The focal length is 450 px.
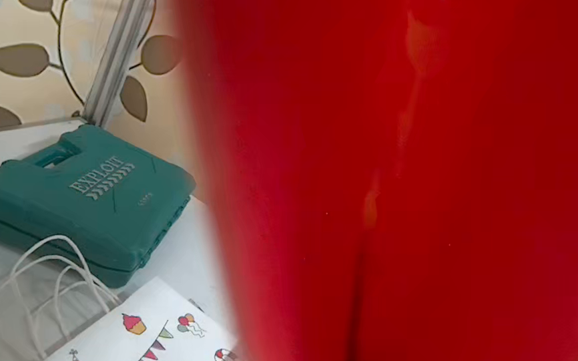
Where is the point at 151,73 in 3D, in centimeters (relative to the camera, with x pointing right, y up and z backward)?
(-25.6, 19.6, -87.8)

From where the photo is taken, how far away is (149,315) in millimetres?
504

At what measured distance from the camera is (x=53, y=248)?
1.736ft

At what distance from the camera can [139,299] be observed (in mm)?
514

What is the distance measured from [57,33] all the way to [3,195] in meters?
0.330

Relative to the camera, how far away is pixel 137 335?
1.577 feet

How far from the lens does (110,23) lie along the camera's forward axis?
828mm

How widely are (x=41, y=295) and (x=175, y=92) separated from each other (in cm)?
46.0

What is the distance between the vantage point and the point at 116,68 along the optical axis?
2.856 ft

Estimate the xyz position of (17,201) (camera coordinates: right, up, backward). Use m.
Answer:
(-0.284, -0.018, -0.519)

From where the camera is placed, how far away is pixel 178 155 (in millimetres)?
894

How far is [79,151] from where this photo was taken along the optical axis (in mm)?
657

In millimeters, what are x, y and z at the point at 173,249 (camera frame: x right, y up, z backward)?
(-154, -86, -655)

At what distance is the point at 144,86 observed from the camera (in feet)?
2.914
